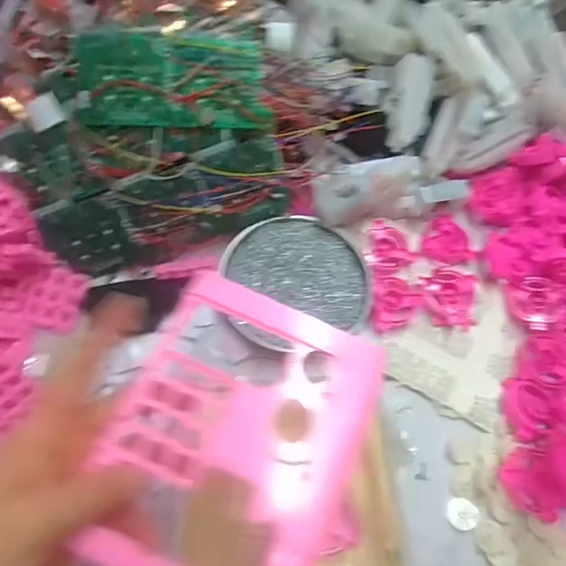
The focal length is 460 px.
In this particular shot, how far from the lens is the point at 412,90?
1.503ft

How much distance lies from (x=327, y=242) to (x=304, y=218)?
34mm

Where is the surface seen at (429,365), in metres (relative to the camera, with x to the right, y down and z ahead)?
(0.132, 0.074, 0.412)

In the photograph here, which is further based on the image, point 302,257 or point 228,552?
point 302,257

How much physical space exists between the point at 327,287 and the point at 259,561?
0.814ft

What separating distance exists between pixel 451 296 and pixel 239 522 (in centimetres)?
28.9

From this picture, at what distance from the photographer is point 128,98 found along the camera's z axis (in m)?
0.369

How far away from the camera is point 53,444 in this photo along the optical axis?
0.763 feet

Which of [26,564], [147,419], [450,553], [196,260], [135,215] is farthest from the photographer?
[196,260]

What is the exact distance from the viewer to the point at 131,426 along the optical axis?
250 millimetres

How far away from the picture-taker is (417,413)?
1.300 feet

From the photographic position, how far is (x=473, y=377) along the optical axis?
0.407 metres

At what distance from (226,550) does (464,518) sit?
0.693 ft

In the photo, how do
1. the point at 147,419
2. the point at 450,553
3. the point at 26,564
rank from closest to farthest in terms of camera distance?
1. the point at 26,564
2. the point at 147,419
3. the point at 450,553

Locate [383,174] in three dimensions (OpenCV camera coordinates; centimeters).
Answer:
(9.6, -10.3, 43.6)

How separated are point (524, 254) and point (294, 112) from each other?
0.838 feet

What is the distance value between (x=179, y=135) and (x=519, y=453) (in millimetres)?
378

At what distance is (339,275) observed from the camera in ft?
1.411

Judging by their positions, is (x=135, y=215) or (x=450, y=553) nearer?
(x=450, y=553)

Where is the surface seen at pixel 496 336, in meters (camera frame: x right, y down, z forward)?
(0.199, 0.050, 0.428)

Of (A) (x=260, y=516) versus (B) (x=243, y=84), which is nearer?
(A) (x=260, y=516)

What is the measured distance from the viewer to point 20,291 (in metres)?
0.397

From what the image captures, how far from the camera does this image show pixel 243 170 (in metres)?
0.409
